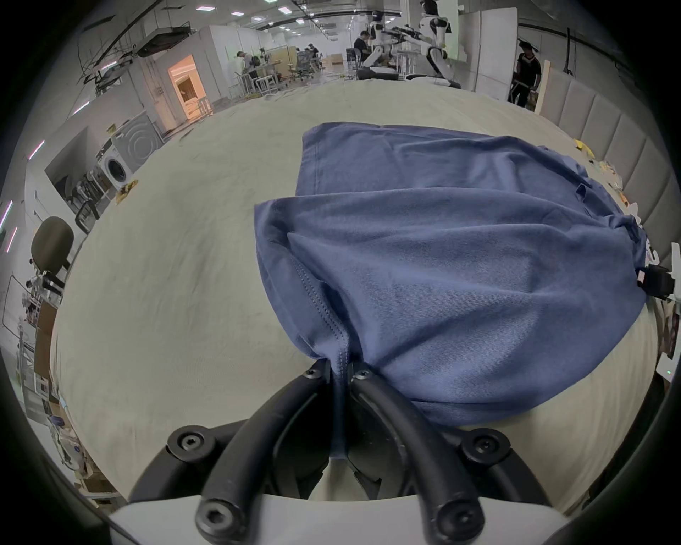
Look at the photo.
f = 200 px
Query: The spot at pixel 380,162 — depth? In mm, please.
Result: 170 millimeters
Query: Estimate the distance from the camera to the spot at pixel 221,210. In mm, please.
Result: 165 millimeters
Query: Tell me the distance between the camera and the spot at pixel 408,132. In mm, please.
Result: 197 millimeters
